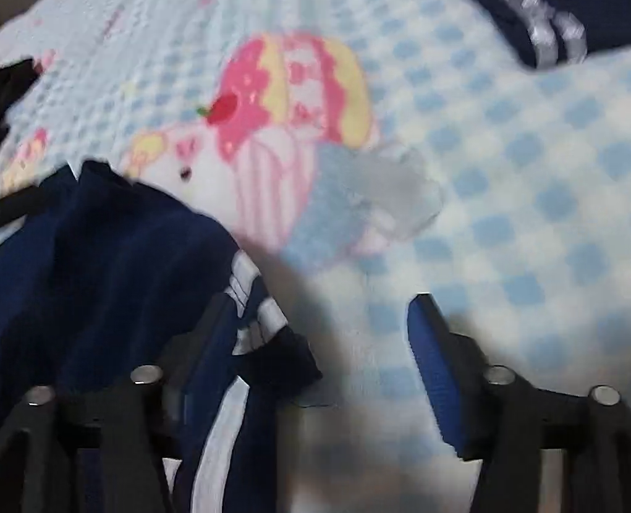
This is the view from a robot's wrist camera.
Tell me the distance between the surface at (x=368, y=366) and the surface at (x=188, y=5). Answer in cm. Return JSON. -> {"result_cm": 45.4}
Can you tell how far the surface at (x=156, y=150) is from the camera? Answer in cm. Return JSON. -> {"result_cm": 25.4}
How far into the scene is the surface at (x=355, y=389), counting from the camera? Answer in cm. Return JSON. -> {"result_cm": 13.7}
